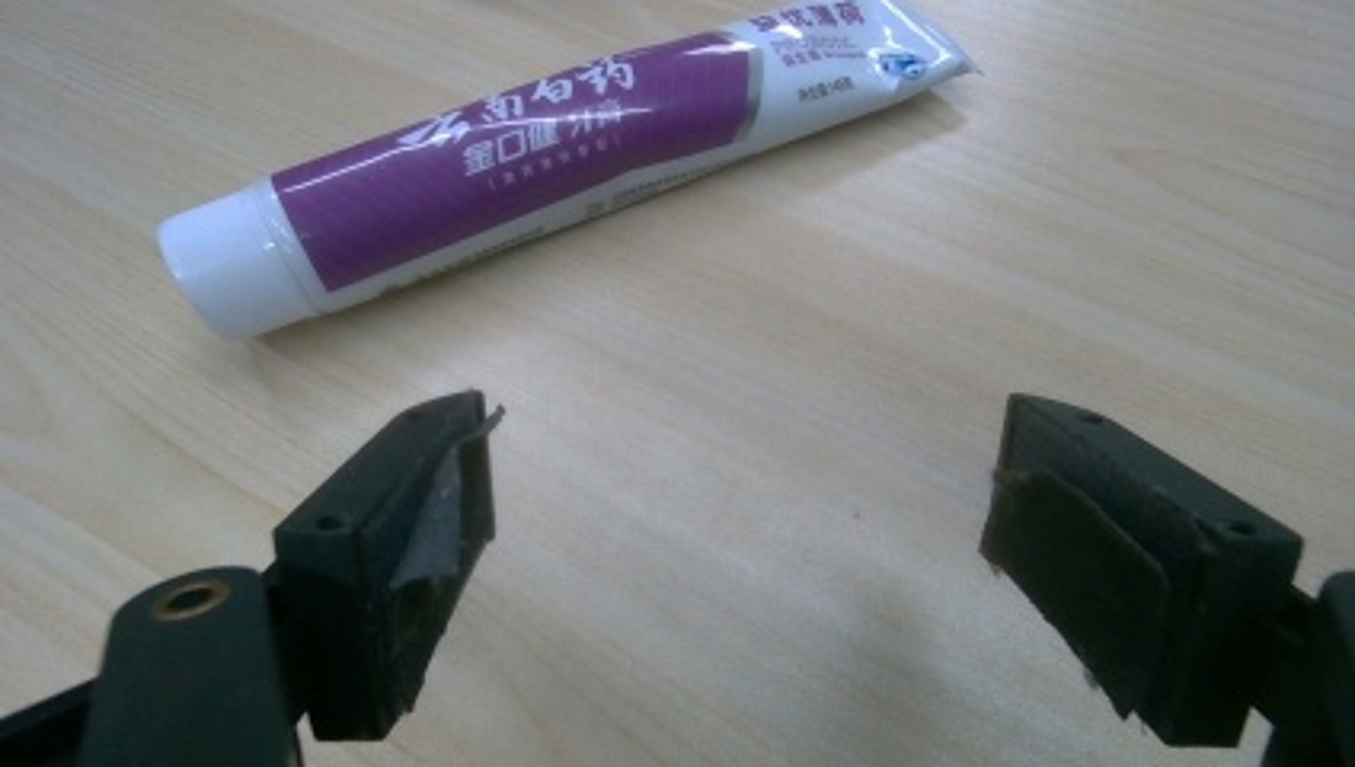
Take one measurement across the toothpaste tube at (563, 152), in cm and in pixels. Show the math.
True span ≈ 3.1 cm
Edge pixels: (539, 82), (587, 217)
Apparent span = √((587 − 539)² + (217 − 82)²) = 143 px
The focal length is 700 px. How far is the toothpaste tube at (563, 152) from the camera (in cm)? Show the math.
Distance from the camera = focal length × true span / apparent span = 700 × 3.1 / 143 = 15.2 cm
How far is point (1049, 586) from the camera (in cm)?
8.4
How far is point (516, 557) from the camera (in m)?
0.134
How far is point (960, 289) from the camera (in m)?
0.164
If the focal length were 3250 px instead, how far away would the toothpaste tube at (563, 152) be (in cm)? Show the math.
Distance from the camera = focal length × true span / apparent span = 3250 × 3.1 / 143 = 70.5 cm
